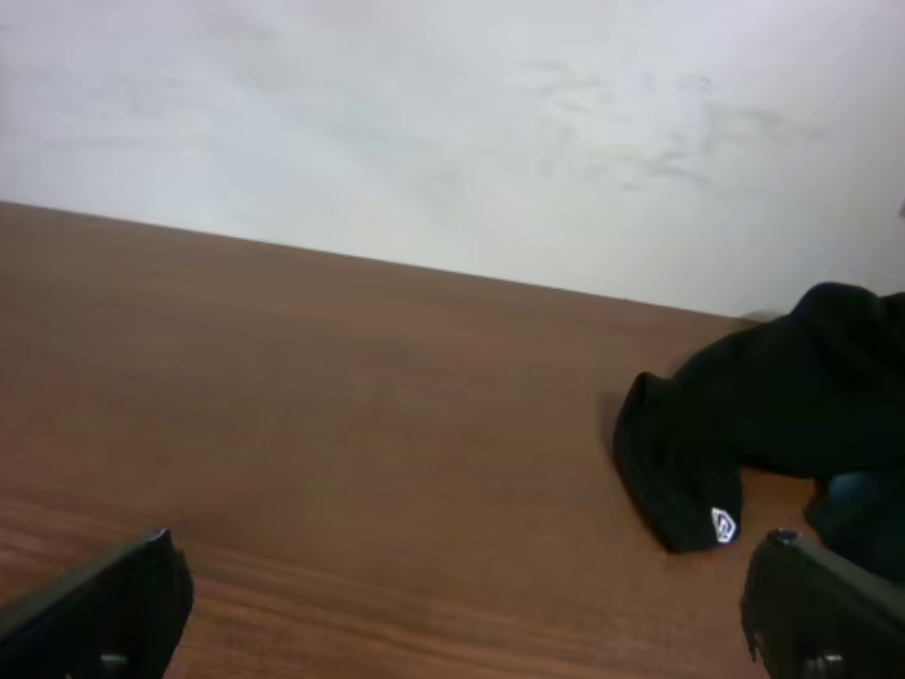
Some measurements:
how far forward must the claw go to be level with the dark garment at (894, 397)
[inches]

10.5

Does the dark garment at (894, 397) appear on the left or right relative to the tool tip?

right

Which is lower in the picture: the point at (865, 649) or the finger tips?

the point at (865, 649)

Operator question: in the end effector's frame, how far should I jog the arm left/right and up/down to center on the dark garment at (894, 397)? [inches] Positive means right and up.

10.7, -4.9

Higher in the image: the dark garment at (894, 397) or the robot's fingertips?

the dark garment at (894, 397)

